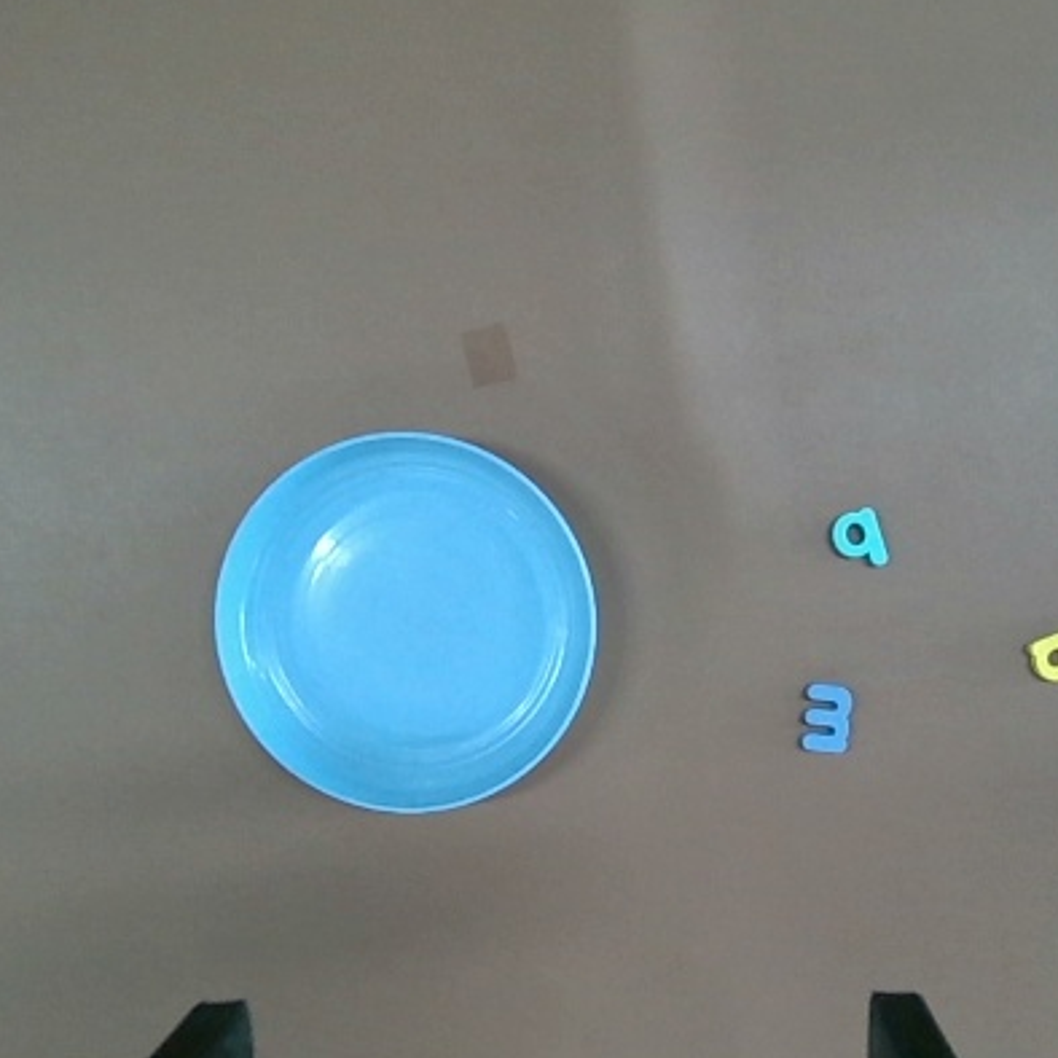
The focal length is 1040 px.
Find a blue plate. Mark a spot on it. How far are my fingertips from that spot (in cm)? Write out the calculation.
Where the fingertips would meet: pixel (566, 1017), depth ≈ 16.4 cm
Blue plate: pixel (404, 586), depth ≈ 55.6 cm
Ahead = object depth - fingertip depth = 55.6 - 16.4 = 39.2 cm
Right of the fingertips ≈ -11.1 cm
Down from the fingertips ≈ -8.2 cm
Straight-line distance = sqrt(ahead^2 + right^2 + down^2) = sqrt(39.2^2 + (-11.1)^2 + (-8.2)^2) = 41.6 cm
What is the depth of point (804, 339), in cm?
54.7
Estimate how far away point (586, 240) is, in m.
0.543
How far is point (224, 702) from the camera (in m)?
0.567
